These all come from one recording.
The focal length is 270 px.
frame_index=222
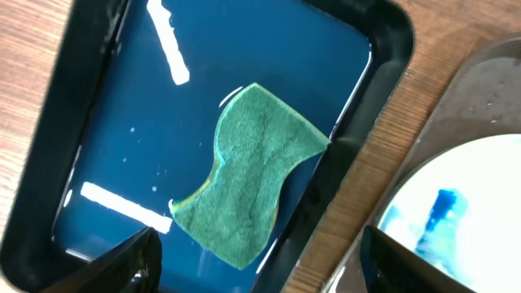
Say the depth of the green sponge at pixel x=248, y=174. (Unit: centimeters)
17.5 centimetres
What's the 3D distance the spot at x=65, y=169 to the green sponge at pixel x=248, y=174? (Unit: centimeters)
14.3 centimetres
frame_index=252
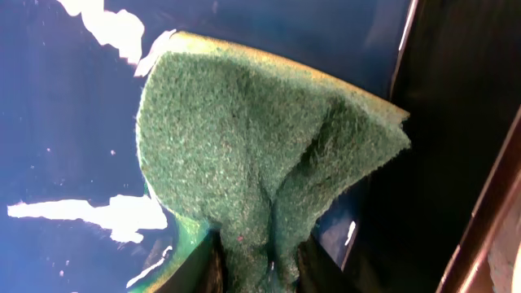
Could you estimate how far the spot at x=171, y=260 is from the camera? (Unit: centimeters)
10.4 centimetres
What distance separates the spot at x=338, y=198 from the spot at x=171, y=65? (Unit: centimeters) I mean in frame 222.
16.4 centimetres
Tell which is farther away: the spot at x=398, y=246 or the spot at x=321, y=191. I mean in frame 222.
the spot at x=321, y=191
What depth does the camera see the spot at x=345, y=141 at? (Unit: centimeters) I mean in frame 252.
7.7 centimetres
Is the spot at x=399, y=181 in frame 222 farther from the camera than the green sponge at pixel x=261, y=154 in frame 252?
yes
